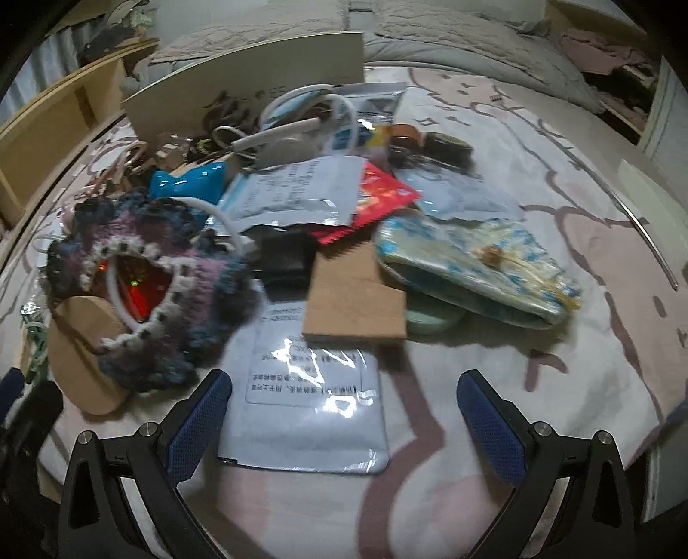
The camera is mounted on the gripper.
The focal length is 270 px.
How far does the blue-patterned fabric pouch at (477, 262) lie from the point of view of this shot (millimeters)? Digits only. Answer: 116
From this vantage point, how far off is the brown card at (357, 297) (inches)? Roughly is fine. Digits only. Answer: 4
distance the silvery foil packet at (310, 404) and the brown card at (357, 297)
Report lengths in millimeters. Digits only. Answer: 49
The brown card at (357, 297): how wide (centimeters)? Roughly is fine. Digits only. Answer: 4
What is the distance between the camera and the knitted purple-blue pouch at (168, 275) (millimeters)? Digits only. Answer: 109
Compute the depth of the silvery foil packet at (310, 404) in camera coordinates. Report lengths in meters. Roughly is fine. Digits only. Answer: 0.10
